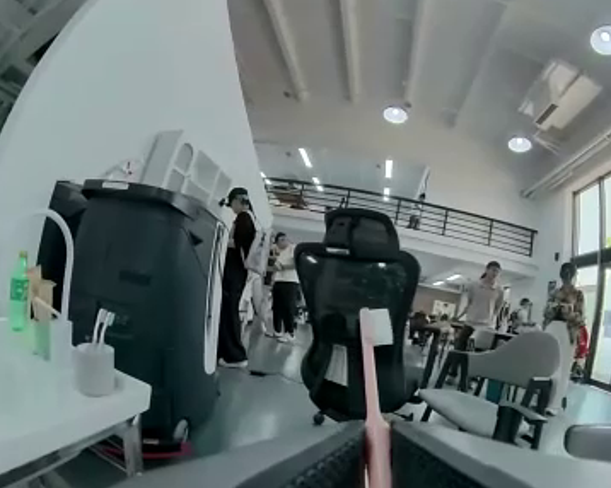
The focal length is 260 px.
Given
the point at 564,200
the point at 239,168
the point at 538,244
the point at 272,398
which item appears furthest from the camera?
the point at 538,244

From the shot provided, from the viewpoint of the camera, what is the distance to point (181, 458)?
0.817 m

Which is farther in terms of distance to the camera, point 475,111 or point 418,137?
point 418,137

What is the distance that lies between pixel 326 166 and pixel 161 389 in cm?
741.6

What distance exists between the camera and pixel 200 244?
108.7cm

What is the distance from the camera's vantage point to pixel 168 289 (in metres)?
0.930

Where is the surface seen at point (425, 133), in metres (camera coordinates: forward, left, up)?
(6.106, -2.928, 2.981)

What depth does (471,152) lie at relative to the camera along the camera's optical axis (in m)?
5.747

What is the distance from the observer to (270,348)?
2.931m

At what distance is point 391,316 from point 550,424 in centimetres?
226.1

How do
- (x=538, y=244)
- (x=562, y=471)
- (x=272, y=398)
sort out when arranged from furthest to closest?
(x=538, y=244) > (x=272, y=398) > (x=562, y=471)

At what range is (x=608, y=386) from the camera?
1.837 meters

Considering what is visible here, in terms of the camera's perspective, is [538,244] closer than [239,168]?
No

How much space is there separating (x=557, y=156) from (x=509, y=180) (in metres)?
1.400

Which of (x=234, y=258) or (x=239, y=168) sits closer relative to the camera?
(x=234, y=258)

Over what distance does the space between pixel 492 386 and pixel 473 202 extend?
5.265 m

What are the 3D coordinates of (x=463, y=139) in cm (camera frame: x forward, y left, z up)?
(581.7, -388.5, 293.3)

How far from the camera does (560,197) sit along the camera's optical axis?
169.19 inches

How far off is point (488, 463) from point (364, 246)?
0.782 metres

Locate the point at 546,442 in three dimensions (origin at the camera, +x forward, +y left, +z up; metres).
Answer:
(0.925, -1.630, -1.360)

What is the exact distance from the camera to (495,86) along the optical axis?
167.57 inches

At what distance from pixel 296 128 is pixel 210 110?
14.895 feet

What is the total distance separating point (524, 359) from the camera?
755 millimetres
